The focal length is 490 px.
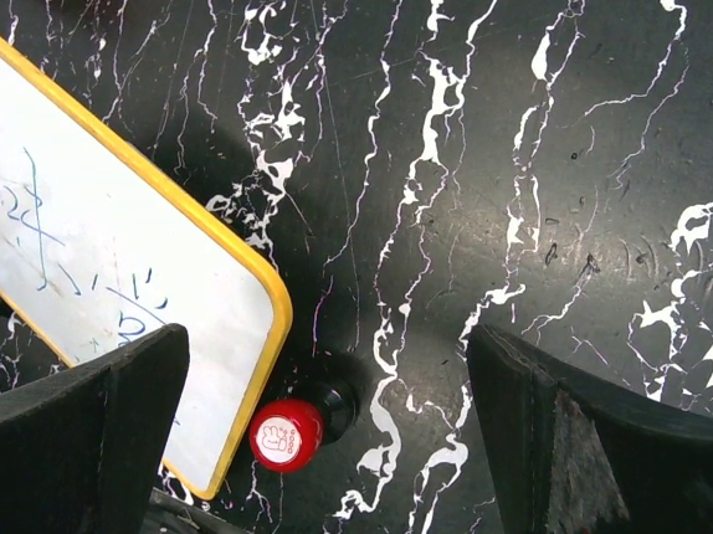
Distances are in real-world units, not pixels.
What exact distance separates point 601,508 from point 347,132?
272mm

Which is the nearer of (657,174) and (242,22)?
(657,174)

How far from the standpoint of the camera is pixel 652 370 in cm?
26.3

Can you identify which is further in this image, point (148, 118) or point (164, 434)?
point (148, 118)

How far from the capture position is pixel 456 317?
0.29m

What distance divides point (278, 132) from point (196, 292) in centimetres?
15.9

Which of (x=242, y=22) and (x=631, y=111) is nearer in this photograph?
(x=631, y=111)

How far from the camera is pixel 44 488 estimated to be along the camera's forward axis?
0.07 m

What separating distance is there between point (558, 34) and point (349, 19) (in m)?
0.13

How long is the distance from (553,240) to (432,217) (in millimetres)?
70

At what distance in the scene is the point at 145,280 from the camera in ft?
0.73

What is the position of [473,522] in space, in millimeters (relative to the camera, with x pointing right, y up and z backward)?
(70, -152, -285)

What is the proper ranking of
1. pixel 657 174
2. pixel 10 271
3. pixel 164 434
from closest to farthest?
pixel 164 434, pixel 657 174, pixel 10 271

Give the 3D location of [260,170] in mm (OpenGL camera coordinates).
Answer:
(-65, 65, -330)

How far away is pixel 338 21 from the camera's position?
1.046ft

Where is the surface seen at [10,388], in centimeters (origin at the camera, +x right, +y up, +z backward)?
(-27.6, -9.7, -38.3)

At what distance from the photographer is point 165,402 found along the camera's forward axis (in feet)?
0.41

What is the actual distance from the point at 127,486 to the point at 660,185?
28.4cm

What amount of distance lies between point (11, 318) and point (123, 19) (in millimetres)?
249

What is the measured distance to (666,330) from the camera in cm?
26.2

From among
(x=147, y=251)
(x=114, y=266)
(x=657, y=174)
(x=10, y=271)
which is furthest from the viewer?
(x=10, y=271)

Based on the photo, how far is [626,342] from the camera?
26.7 centimetres

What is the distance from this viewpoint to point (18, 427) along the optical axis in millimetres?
68
